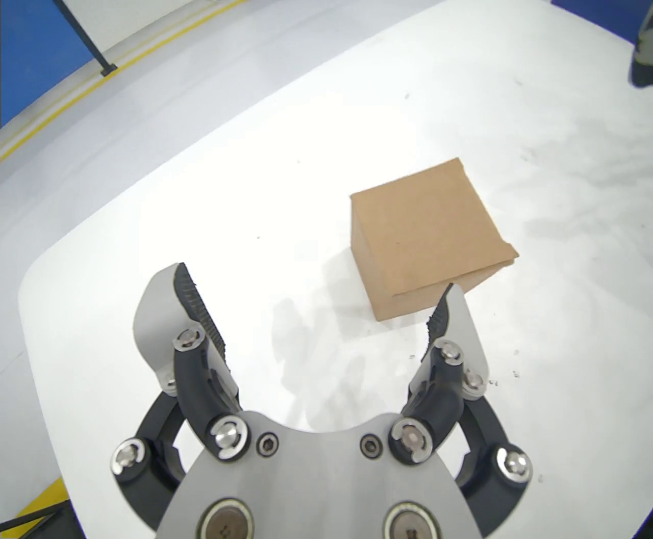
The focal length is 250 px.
* **measured depth of the carton located at (427, 238) (cm):** 15.3
* **closer: the surface at (130, 177) or the surface at (356, 141):** surface at (356, 141)
* **the surface at (422, 214) range from camera (cm):** 15.9
* **nearer item, the surface at (440, 349) vs the surface at (356, 320):** surface at (440, 349)
* **spatial distance the carton located at (427, 238) to the surface at (465, 68) (cm):** 35.4
* **Euclidean distance the surface at (130, 177) to the surface at (422, 214) (cm):** 155.0
